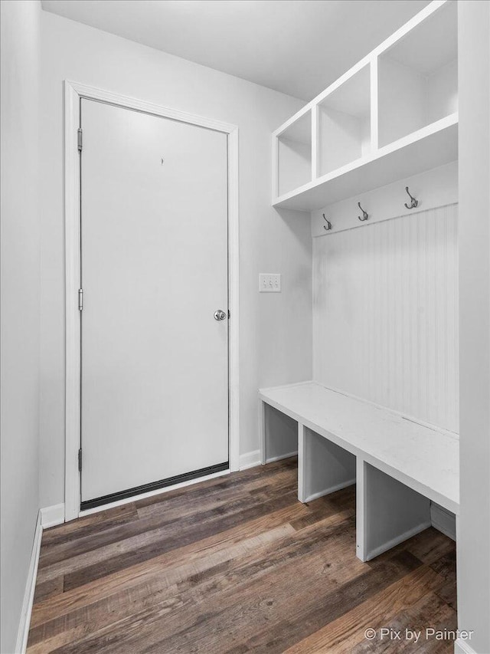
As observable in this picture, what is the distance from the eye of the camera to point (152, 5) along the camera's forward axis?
163cm

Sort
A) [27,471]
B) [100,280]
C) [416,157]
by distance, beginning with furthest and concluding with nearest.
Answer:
[100,280], [416,157], [27,471]

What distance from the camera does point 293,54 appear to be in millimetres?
1942

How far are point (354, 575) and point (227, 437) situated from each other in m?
1.03

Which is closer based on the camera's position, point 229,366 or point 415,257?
point 415,257

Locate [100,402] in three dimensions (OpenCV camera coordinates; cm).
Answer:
(-76, 39, 183)

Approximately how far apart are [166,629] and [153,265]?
1.57m

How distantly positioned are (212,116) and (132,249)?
96 cm

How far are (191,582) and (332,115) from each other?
2.37m

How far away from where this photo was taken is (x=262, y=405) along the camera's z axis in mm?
2293

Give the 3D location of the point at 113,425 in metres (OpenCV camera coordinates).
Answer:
(-0.70, 0.53, 1.87)

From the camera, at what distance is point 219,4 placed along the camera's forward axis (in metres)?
1.62

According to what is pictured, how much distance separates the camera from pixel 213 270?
212 cm

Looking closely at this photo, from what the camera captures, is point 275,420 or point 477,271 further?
point 275,420

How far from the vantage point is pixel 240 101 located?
7.15 feet

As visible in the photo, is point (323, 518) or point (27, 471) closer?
point (27, 471)

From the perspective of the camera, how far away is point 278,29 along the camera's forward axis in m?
1.77

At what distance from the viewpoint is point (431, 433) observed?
166cm

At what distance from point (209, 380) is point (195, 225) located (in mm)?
929

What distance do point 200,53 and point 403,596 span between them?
2717 millimetres

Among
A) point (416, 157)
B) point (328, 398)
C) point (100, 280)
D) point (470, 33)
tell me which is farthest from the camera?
point (328, 398)

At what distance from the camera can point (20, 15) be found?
1.04m

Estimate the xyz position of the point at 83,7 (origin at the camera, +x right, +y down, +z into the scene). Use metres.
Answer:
(-0.75, -1.49, 1.64)
